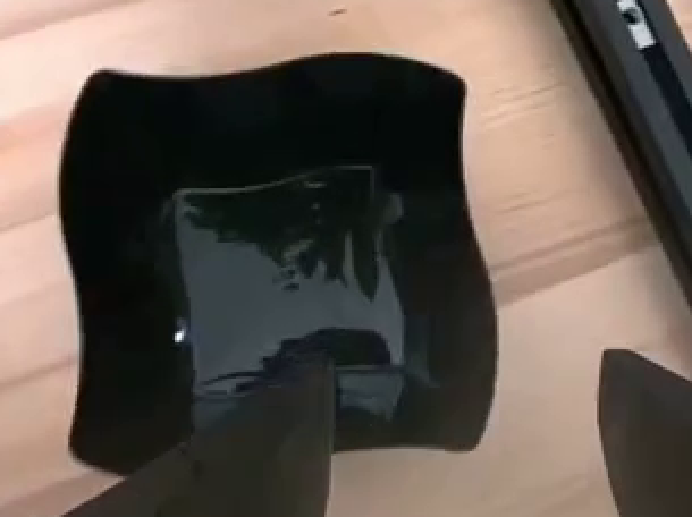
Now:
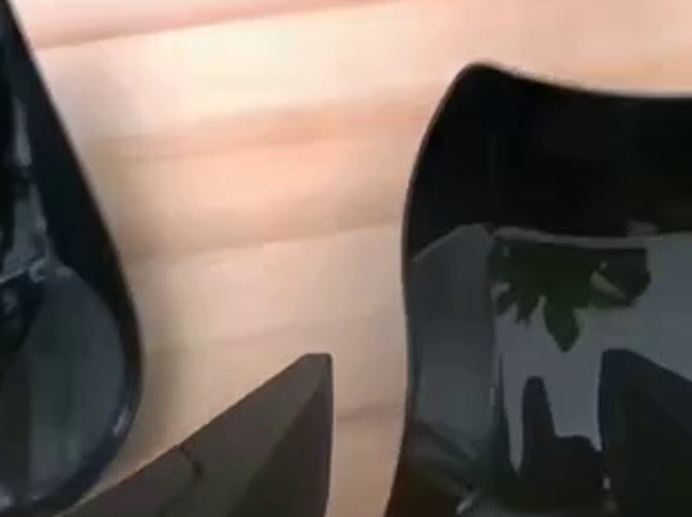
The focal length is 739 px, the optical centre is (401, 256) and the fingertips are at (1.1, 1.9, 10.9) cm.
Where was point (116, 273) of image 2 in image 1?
out of view
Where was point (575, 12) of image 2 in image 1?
[217, 7]
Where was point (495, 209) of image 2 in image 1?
[159, 180]
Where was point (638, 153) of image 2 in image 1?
[249, 116]
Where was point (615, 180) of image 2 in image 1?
[246, 139]
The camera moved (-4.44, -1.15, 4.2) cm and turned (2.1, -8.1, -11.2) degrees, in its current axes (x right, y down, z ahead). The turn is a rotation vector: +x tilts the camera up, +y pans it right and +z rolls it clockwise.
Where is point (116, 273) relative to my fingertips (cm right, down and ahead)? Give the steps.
Match in image 1: out of view, so can't triangulate
Depth by eye ≈ 13.9 cm
Right of the camera = (x - centre x) * depth / focal length = (116 - 401) * 13.9 / 739 = -5.4 cm
Down from the camera = (y - centre y) * depth / focal length = (273 - 256) * 13.9 / 739 = 0.3 cm
Offset = (right, down, depth) - fingertips = (-5.4, 0.3, 13.9) - (1.1, 1.9, 10.9) = (-6.5, -1.6, 3.0) cm
Between the fingers? no
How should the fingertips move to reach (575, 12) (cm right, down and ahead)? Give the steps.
Match in image 1: (217, 7)
Lens distortion: small
Corrected for the turn = (217, 7) rotated by (-2.1, 8.1, 11.2) degrees = (373, 21)
Shift in x = 373 - 575 = -202 px
Pixels from centre = 373 - 401 = -28 px
Depth = (focal length * move right - pixels from centre * move ahead) / shift = (739 * (-4.44) - (-28) * 4.2) / (-202) = (-3281.16 - (-117.6)) / (-202) = -3163.56 / (-202) = 15.7 cm
Right of the camera = (x - centre x) * depth / focal length = (575 - 401) * 15.7 / 739 = 3.7 cm
Down from the camera = (y - centre y) * depth / focal length = (12 - 256) * 15.7 / 739 = -5.2 cm
Offset = (right, down, depth) - fingertips = (3.7, -5.2, 15.7) - (1.1, 1.9, 10.9) = (2.6, -7.1, 4.8) cm
Between the fingers? no
